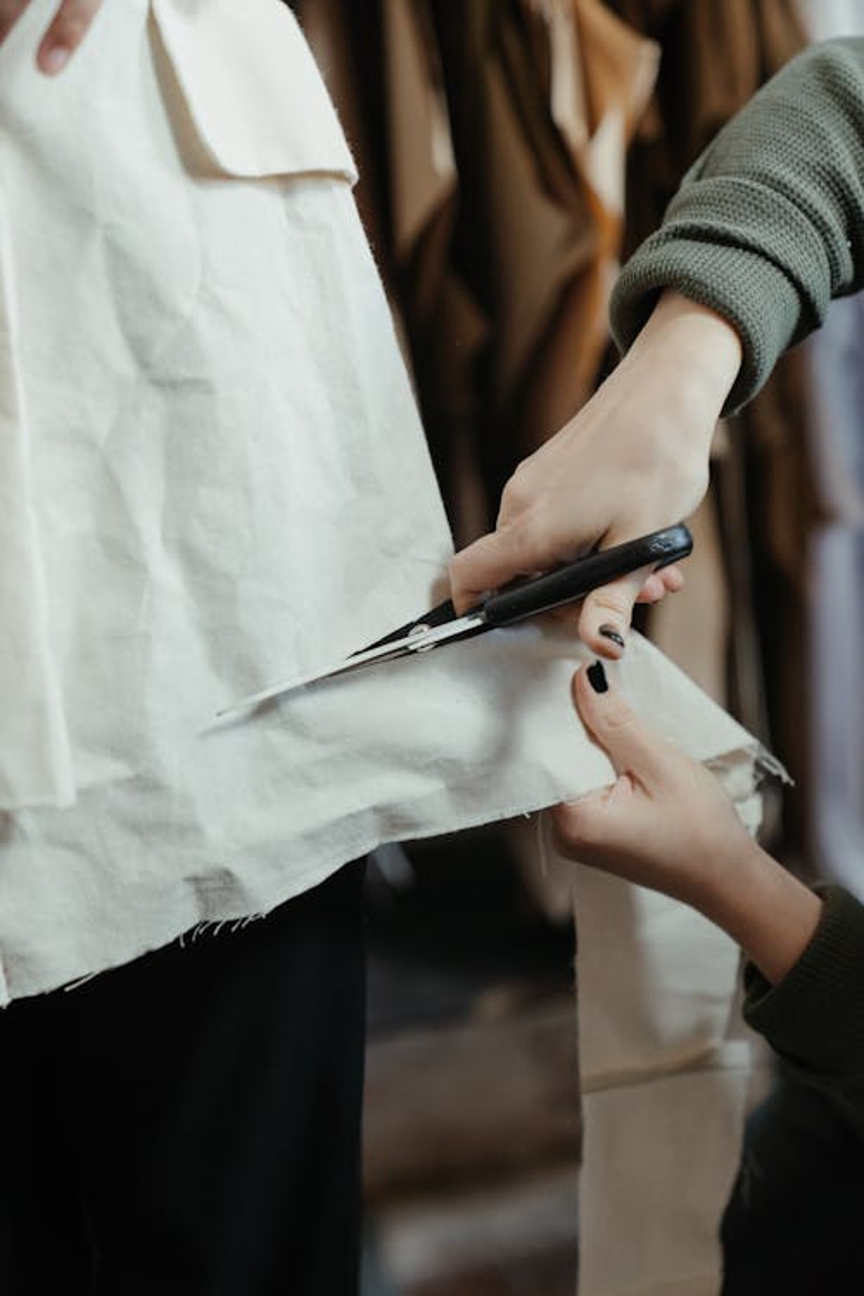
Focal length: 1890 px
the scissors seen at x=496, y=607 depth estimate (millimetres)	767
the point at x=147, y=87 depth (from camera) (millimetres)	740
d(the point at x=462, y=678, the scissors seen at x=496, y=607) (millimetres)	44
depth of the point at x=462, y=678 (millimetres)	796
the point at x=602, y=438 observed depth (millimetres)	772
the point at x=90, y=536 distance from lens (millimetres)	746
